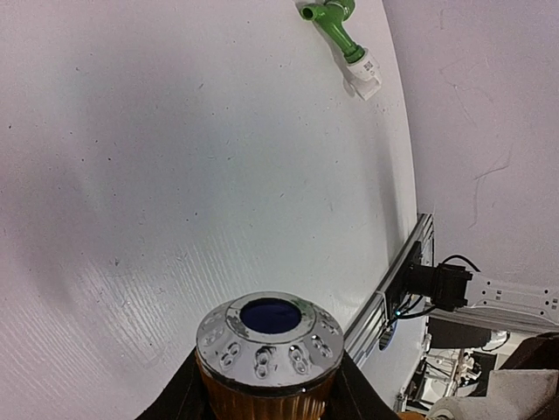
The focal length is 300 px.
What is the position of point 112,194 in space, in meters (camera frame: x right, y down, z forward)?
(-0.102, -0.006, 0.172)

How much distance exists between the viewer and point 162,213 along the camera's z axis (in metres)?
0.20

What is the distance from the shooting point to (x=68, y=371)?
0.15 m

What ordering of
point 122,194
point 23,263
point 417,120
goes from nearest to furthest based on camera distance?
point 23,263 → point 122,194 → point 417,120

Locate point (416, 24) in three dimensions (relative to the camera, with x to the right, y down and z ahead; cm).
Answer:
(29.6, -37.0, 48.3)

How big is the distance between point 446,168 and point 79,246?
673 millimetres

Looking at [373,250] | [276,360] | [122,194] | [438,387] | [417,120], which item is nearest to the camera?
[276,360]

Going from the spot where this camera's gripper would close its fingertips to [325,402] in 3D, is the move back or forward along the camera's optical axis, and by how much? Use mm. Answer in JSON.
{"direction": "back", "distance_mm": 24}

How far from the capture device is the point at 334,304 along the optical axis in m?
0.38

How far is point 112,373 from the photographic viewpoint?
0.557 feet

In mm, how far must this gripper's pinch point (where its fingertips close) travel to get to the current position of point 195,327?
153

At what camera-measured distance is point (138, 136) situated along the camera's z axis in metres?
0.18

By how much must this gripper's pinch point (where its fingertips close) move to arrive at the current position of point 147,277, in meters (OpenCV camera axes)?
(-0.088, -0.001, 0.099)

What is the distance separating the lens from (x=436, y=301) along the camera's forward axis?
48.6cm

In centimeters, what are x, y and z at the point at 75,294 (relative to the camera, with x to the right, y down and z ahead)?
(-12.4, 5.6, 15.4)

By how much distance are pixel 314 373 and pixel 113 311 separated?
166 millimetres

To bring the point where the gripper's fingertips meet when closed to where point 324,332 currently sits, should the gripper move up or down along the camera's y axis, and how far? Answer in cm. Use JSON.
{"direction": "up", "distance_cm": 1.9}

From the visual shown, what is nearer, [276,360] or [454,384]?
[276,360]

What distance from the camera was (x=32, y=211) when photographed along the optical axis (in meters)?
0.13

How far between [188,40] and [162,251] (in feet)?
0.53

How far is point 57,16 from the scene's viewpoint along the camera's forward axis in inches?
4.99

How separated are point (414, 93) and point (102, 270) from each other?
63.4cm

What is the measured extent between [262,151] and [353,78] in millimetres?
185

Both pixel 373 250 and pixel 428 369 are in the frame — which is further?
pixel 428 369

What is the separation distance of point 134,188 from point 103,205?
0.02m

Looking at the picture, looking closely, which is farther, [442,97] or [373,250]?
[442,97]

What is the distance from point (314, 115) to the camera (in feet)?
1.06
